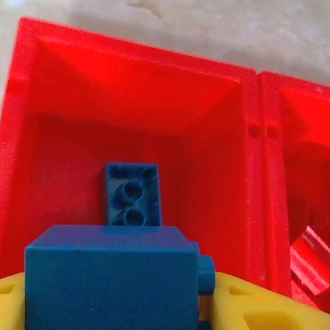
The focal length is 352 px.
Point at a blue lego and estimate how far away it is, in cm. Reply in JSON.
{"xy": [104, 278], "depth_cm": 7.6}
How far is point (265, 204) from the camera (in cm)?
15.8
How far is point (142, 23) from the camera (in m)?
0.266
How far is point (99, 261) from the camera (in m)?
0.076
